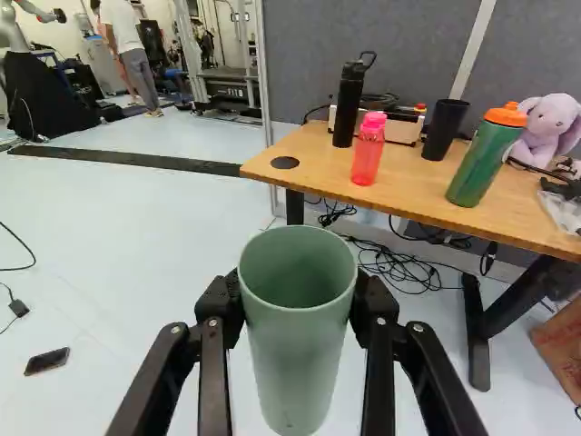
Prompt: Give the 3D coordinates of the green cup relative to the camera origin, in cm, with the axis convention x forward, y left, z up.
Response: (18.3, 0.1, -3.7)

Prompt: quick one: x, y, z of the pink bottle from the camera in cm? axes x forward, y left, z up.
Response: (50.0, -16.6, 19.8)

